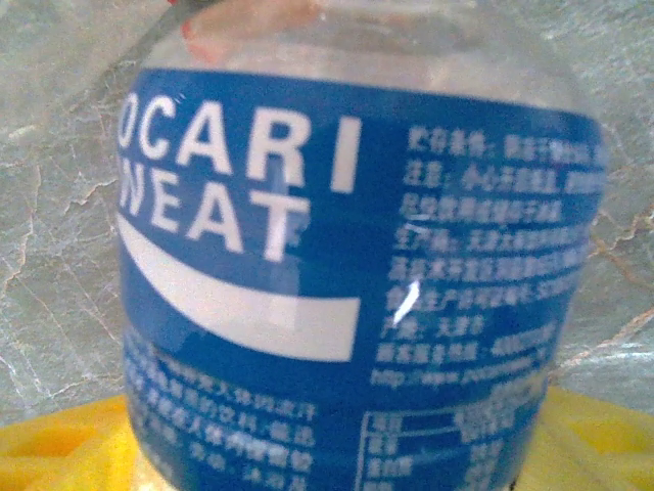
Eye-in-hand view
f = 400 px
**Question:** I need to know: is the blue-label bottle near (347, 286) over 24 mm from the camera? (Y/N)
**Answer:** Y

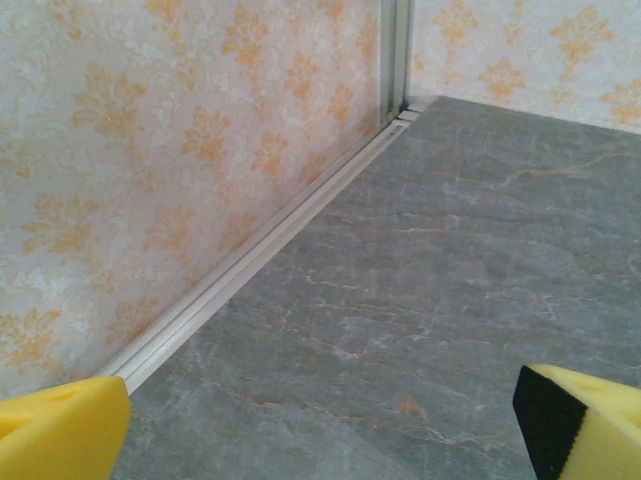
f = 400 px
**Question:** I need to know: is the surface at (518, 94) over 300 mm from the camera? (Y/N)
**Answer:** Y

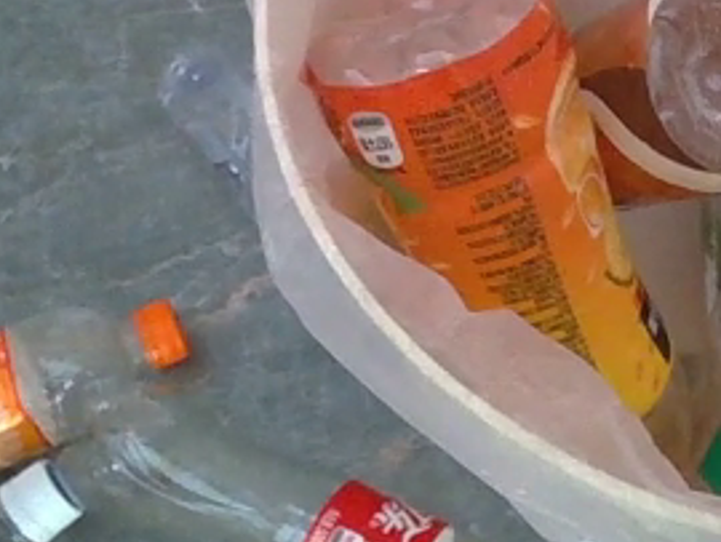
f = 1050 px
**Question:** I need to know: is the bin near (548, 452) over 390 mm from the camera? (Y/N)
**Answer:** N

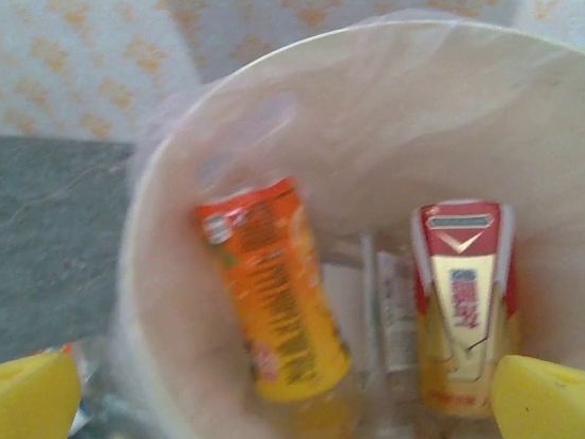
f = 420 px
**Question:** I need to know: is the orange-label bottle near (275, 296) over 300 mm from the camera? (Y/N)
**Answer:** N

